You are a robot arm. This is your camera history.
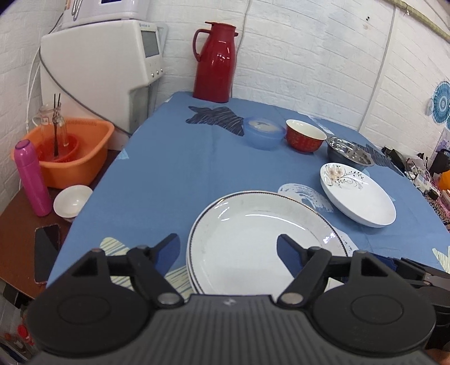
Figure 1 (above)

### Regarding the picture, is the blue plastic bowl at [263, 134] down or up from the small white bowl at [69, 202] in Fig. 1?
Up.

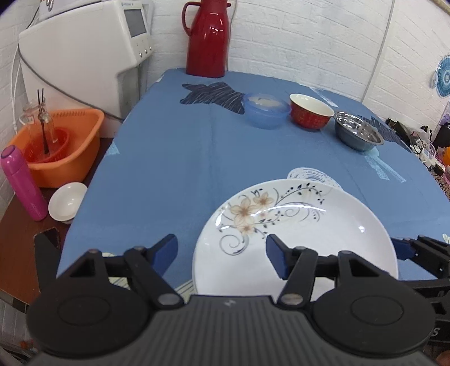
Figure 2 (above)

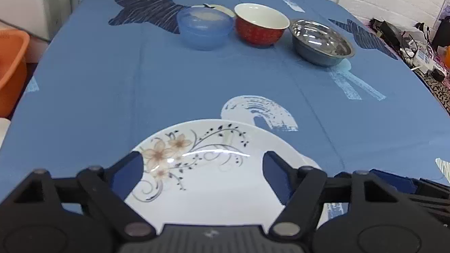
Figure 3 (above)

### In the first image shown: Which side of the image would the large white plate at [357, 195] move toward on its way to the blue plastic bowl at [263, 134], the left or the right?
Left.

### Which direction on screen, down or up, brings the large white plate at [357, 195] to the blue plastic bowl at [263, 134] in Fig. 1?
Up.

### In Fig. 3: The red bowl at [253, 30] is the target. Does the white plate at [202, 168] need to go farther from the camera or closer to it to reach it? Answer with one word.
Farther.

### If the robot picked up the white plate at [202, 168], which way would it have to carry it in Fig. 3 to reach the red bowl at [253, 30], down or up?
Up.

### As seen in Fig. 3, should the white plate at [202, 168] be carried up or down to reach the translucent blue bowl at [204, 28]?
Up.

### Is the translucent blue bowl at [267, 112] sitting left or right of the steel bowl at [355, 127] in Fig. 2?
Left.

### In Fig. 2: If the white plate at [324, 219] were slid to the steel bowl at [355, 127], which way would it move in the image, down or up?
Up.

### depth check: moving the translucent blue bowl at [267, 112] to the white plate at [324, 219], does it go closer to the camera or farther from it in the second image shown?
Closer.

